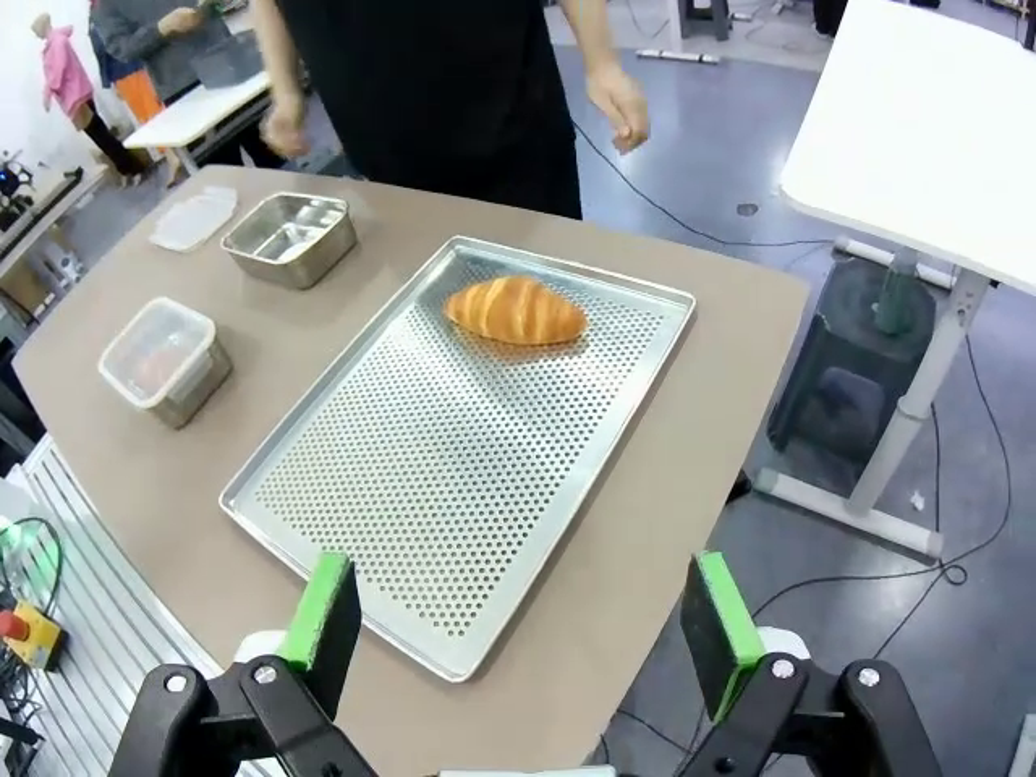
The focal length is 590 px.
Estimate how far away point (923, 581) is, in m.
1.09
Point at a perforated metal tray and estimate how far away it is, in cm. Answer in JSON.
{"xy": [444, 452], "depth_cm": 50.6}
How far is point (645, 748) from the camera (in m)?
1.08
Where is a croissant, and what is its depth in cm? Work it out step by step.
Pixel: (515, 311)
Edge pixels: (515, 277), (515, 343)
Apparent size = 343 - 277 = 66 px
True size ≈ 6.3 cm
Depth = focal length × true size / apparent size = 590 × 6.3 / 66 = 56.3 cm
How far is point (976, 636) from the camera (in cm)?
97.5
